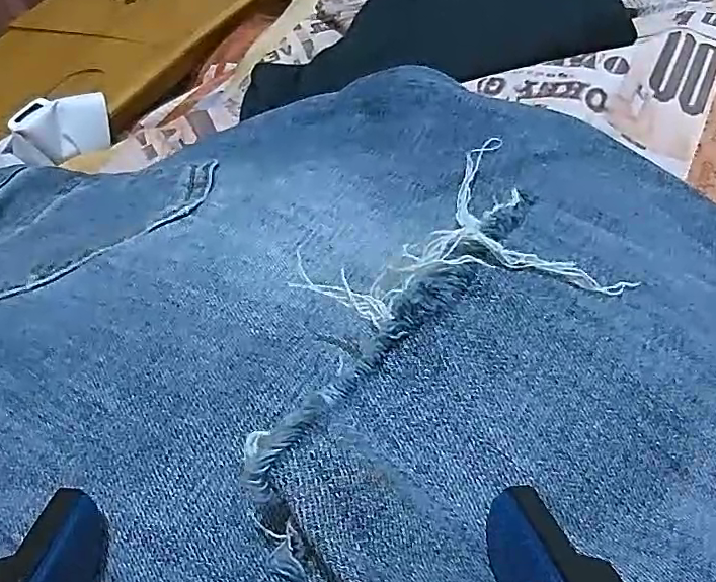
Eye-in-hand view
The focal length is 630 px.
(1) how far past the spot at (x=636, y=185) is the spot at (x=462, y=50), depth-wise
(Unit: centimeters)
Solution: 11.5 centimeters
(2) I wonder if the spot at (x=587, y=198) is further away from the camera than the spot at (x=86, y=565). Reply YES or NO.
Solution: YES
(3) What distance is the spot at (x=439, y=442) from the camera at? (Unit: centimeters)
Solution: 12.4 centimeters
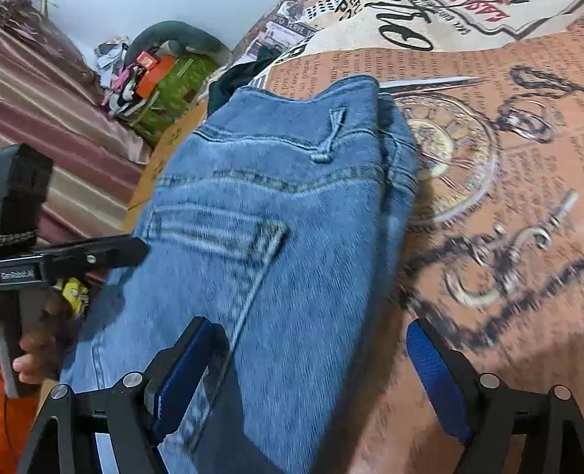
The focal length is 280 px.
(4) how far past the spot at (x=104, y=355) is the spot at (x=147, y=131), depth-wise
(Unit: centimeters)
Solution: 149.4 centimeters
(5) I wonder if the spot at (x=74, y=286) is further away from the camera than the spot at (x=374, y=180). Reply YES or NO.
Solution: YES
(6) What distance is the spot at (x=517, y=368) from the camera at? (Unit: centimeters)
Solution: 7.7 centimeters
